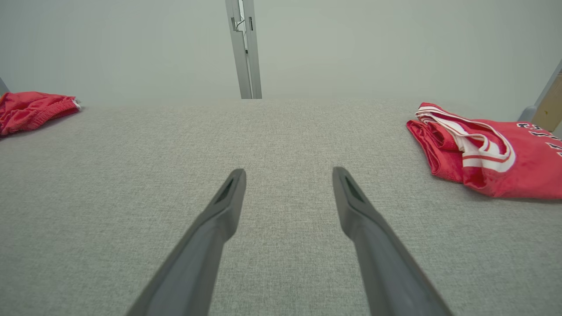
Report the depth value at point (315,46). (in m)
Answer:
Its depth is about 0.664 m.
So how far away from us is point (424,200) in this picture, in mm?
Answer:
About 216 mm from the camera.
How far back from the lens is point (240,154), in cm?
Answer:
Roughly 28.1 cm from the viewpoint.
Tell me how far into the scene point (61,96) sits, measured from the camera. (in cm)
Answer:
The camera is 43.5 cm from point (61,96).
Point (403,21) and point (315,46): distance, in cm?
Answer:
Straight line: 25.8 cm.
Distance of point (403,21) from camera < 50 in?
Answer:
yes
